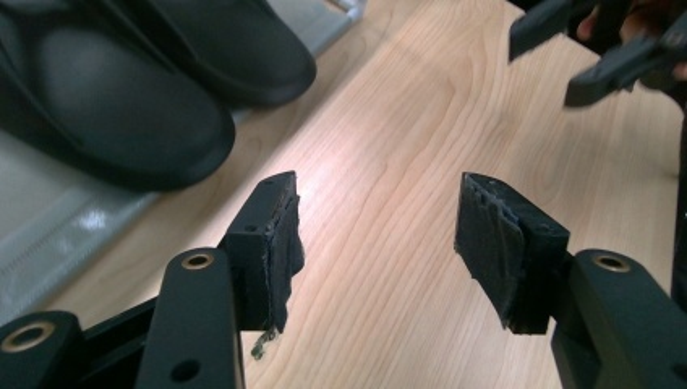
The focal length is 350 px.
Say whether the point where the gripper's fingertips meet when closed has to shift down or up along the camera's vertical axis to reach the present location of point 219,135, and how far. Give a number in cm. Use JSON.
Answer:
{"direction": "up", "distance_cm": 4.0}

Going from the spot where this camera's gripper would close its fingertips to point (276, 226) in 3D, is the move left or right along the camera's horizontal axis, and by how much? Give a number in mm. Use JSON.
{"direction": "left", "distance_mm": 25}

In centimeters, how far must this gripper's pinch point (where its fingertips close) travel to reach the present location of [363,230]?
14.7

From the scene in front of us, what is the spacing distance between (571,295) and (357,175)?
215mm

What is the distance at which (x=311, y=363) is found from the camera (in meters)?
0.21

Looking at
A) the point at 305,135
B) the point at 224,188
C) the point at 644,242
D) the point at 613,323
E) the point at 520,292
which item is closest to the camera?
the point at 613,323

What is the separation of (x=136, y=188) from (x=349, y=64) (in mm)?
217

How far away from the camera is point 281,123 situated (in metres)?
0.28

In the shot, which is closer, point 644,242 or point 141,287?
point 141,287

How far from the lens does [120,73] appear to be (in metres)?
0.23

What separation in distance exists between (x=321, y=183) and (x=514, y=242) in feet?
0.66

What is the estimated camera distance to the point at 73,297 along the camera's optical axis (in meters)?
0.20

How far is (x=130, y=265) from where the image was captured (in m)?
0.21

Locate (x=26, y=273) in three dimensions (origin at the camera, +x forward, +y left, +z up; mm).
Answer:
(193, 175, -43)

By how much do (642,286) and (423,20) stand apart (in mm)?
398

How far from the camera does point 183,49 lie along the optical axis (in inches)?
9.83

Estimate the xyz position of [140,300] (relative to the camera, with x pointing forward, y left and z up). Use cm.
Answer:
(20.4, 11.9, -6.2)

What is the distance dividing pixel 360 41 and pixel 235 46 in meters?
0.14

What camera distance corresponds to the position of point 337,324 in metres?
0.22

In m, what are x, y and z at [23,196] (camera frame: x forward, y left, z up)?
(0.212, 0.194, -0.001)

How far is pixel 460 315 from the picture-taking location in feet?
0.80

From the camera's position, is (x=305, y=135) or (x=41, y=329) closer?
(x=41, y=329)

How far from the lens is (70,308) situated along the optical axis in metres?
0.19

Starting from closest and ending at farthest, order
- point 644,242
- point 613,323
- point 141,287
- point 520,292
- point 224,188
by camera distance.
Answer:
point 613,323 → point 520,292 → point 141,287 → point 224,188 → point 644,242

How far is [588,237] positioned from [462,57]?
21.7 cm

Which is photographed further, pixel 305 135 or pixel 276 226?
pixel 305 135

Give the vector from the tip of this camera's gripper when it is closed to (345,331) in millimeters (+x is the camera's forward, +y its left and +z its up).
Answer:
(110, 8, -84)
